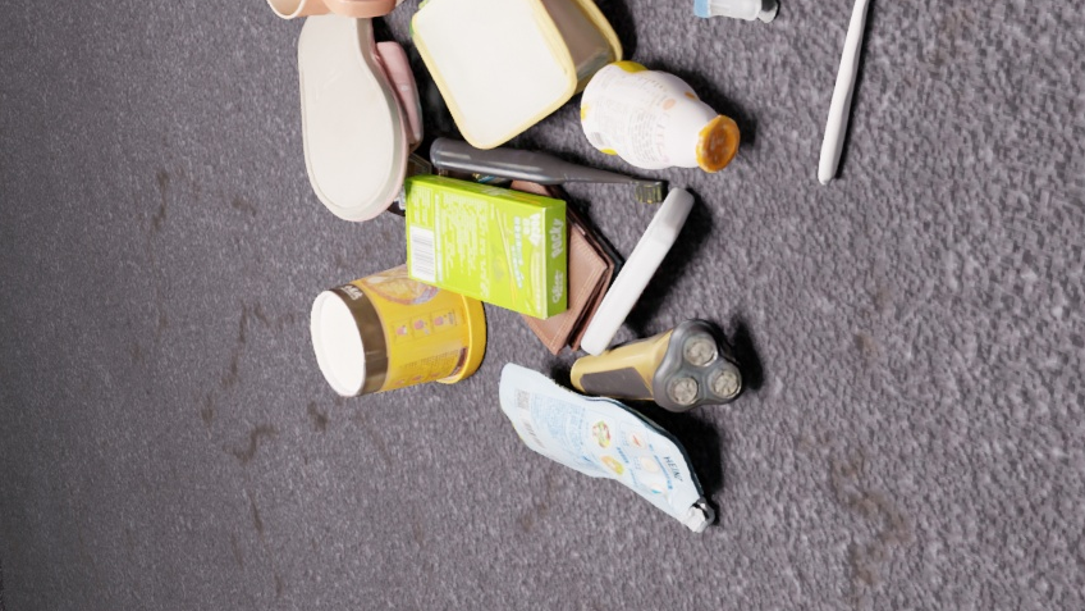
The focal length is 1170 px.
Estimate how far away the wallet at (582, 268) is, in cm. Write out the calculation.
Edge pixels: (544, 185), (559, 355)
Actual size across the view ≈ 13.0 cm
Size in pixels = sqrt((559 - 544)^2 + (355 - 185)^2) = 171 px
Depth = focal length * actual size / size in pixels = 1170 * 13.0 / 171 = 88.9 cm
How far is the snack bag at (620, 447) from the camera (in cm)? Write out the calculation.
Edge pixels: (500, 402), (713, 510)
Actual size across the view ≈ 17.4 cm
Size in pixels = sqrt((713 - 500)^2 + (510 - 402)^2) = 239 px
Depth = focal length * actual size / size in pixels = 1170 * 17.4 / 239 = 85.2 cm
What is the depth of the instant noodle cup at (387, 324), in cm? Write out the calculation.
Edge pixels: (310, 331), (486, 331)
Actual size across the view ≈ 15.2 cm
Size in pixels = 486 - 310 = 176 px
Depth = focal length * actual size / size in pixels = 1170 * 15.2 / 176 = 101.0 cm
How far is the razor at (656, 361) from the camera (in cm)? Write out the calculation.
Edge pixels: (570, 382), (721, 330)
Actual size across the view ≈ 11.0 cm
Size in pixels = sqrt((721 - 570)^2 + (382 - 330)^2) = 160 px
Depth = focal length * actual size / size in pixels = 1170 * 11.0 / 160 = 80.4 cm
